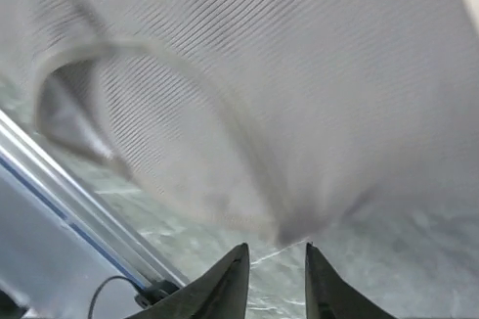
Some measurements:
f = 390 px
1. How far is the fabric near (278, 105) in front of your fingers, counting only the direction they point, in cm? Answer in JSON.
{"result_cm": 4.2}
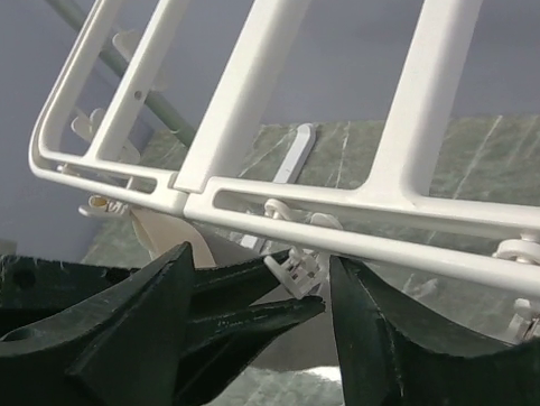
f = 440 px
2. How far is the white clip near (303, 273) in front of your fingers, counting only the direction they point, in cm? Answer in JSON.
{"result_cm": 1.3}
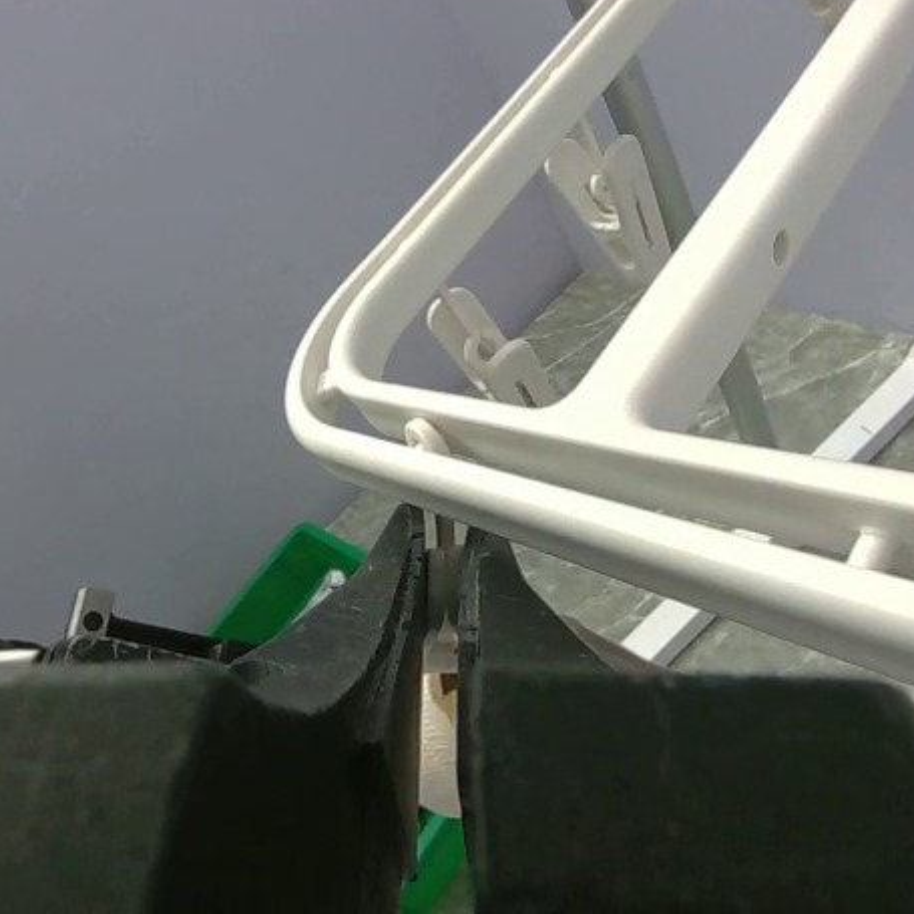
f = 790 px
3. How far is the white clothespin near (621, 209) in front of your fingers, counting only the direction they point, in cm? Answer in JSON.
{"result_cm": 10.9}
